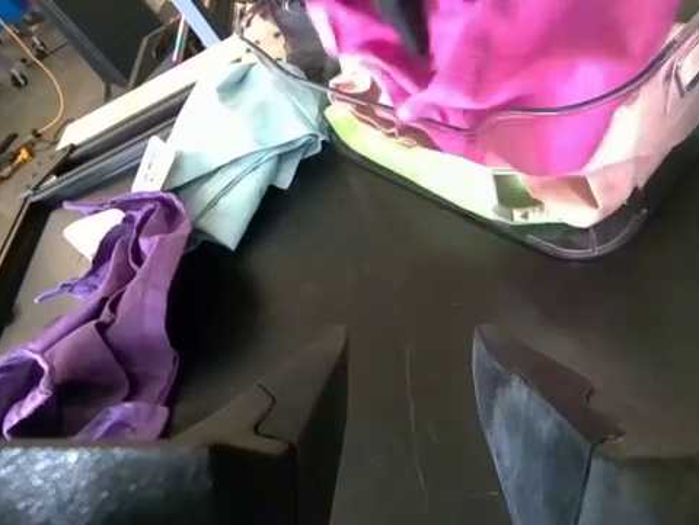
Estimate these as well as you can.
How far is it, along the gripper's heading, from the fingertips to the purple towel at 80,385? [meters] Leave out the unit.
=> 0.121
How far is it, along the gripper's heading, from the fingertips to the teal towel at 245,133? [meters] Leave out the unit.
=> 0.247
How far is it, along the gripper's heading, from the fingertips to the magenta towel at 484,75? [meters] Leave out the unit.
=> 0.110
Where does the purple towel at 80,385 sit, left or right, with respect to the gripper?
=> left
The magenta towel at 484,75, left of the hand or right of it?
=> right
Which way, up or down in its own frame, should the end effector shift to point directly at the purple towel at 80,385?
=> down
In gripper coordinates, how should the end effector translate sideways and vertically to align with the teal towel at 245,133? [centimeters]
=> 10.1 to the left, then 3.1 up
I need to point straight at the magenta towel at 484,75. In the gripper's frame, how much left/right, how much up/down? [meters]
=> 0.034 to the right, then 0.063 up
